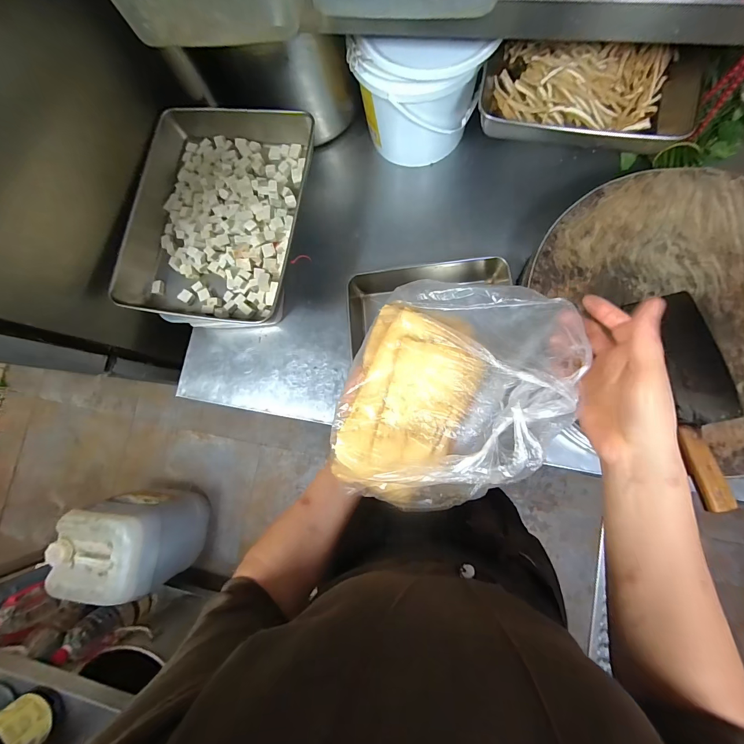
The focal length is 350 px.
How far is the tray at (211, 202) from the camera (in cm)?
57.7
